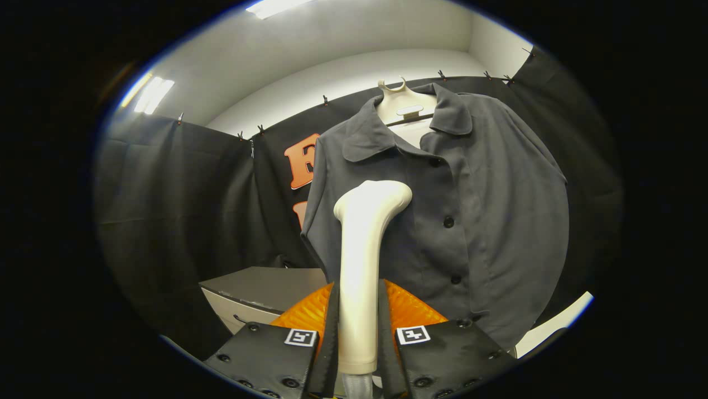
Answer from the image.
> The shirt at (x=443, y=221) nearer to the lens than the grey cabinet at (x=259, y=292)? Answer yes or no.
yes
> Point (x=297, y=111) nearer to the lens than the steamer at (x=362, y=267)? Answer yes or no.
no
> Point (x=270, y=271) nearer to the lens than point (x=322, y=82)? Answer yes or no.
yes
